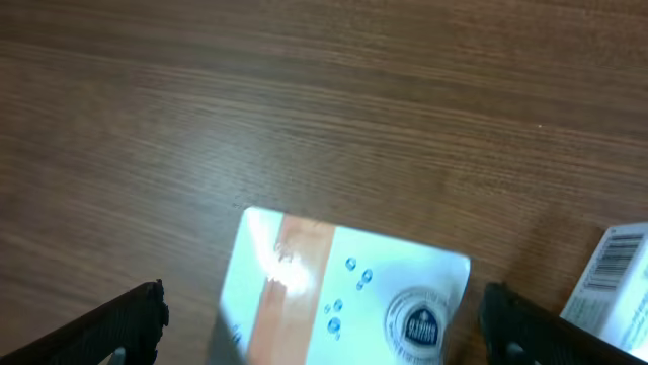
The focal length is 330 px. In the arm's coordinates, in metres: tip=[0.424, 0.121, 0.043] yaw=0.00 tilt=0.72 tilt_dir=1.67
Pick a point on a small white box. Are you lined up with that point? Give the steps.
Small white box: pixel (605, 308)
Where the gripper would land if it went straight down: (333, 289)
Gap right in the picture ≈ 0.099 m
Gap up in the picture ≈ -0.004 m
Picture right, in the arm's axes = (cos(yaw), sin(yaw)) = (cos(0.00), sin(0.00)) = (1.000, 0.000)
Picture up, in the arm's axes = (-sin(yaw), cos(yaw)) = (0.000, 1.000)
Move = gap right × picture right + gap up × picture up = 0.099 × (1.000, 0.000) + (-0.004) × (0.000, 1.000) = (0.099, -0.004) m
New position = tip + move = (0.424, 0.121) + (0.099, -0.004) = (0.523, 0.117) m
Length of the move = √(0.099² + (-0.004)²) = 0.099 m
Lined up (within 0.02 m)? 0.099 ≥ 0.02, so no
